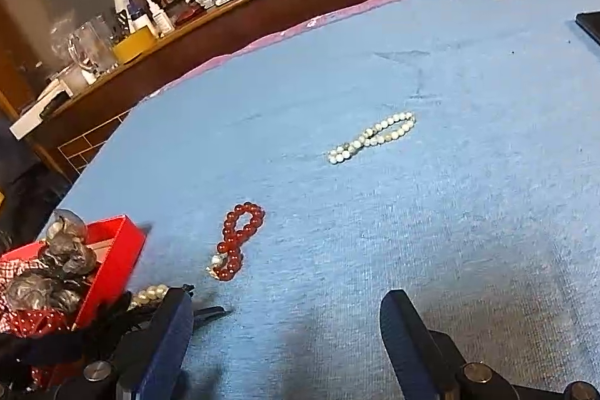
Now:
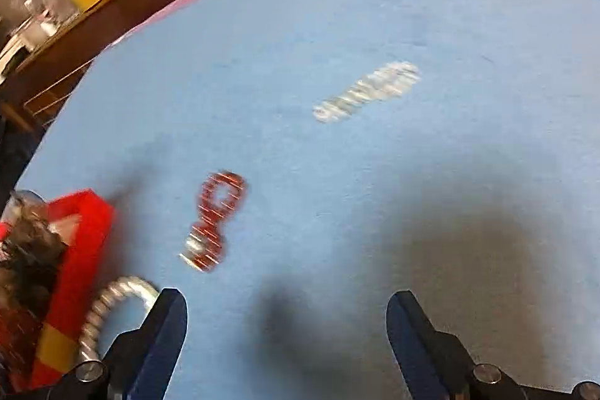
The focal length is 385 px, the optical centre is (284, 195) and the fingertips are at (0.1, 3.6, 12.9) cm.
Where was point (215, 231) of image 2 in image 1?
[237, 250]
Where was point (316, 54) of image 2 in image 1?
[331, 108]
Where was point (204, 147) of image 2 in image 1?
[228, 185]
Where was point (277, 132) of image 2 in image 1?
[294, 172]
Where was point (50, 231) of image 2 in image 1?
[86, 247]
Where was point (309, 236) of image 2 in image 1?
[318, 256]
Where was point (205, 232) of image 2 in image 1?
[228, 250]
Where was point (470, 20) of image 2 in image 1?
[470, 74]
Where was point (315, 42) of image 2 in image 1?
[331, 97]
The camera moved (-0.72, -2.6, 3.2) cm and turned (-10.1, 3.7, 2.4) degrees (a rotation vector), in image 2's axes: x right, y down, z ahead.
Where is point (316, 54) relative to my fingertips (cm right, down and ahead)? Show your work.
Same point in image 1: (331, 108)
Lens distortion: too large to triangulate
Depth: about 30.2 cm
Right of the camera: about 2.6 cm
Down from the camera: about -11.6 cm
From the fingertips = (right, down, depth) - fingertips = (2.6, -11.6, 30.2) - (0.1, 3.6, 12.9) = (2.5, -15.2, 17.3) cm
Between the fingers? no
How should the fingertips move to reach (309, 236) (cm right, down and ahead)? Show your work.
Same point in image 1: (318, 256)
Lens distortion: small
Corrected for the turn = (318, 256) rotated by (10.1, -3.7, -2.4) degrees = (294, 187)
Shift in y = 187 - 236 = -49 px
Pixels from centre = 187 - 195 = -8 px
Depth = (focal length * move down - pixels from centre * move ahead) / shift = (385 * (-2.6) - (-8) * 3.2) / (-49) = (-1001 - (-25.6)) / (-49) = -975.4 / (-49) = 19.9 cm
Right of the camera = (x - centre x) * depth / focal length = (309 - 284) * 19.9 / 385 = 1.3 cm
Down from the camera = (y - centre y) * depth / focal length = (236 - 195) * 19.9 / 385 = 2.1 cm
From the fingertips = (right, down, depth) - fingertips = (1.3, 2.1, 19.9) - (0.1, 3.6, 12.9) = (1.2, -1.5, 7.0) cm
Between the fingers? no
